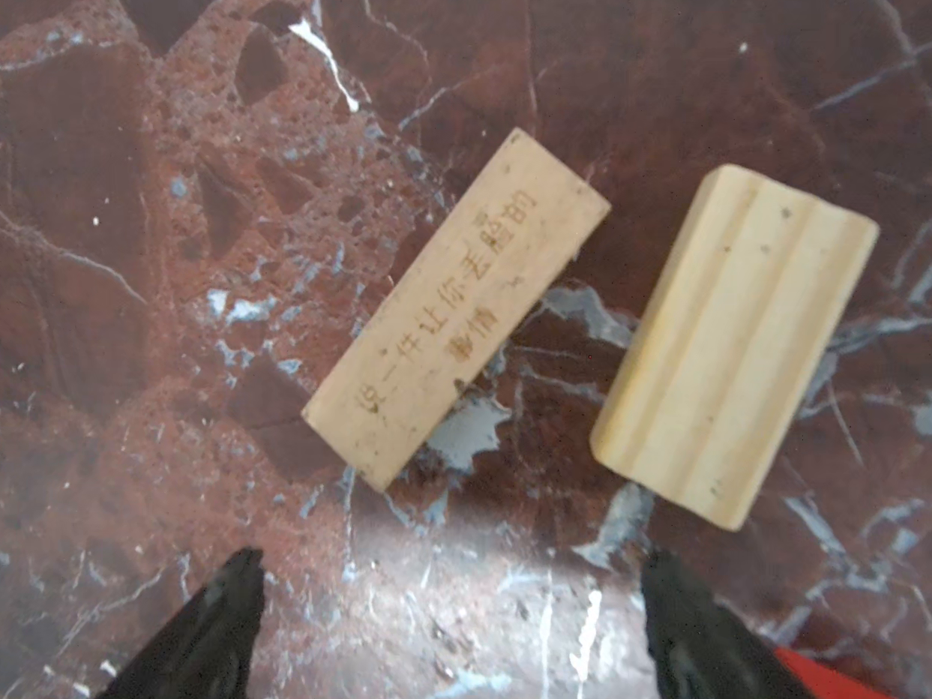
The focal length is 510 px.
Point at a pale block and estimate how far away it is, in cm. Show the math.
Position in the image: (768, 254)
Endpoints: (659, 495), (798, 190)
Apparent span = sqrt((798 - 659)^2 + (495 - 190)^2) = 335 px
Actual span ≈ 6.0 cm
Depth = focal length * actual span / apparent span = 510 * 6.0 / 335 = 9.1 cm
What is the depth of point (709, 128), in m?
0.11
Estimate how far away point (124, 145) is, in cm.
13.8
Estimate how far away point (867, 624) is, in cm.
10.5
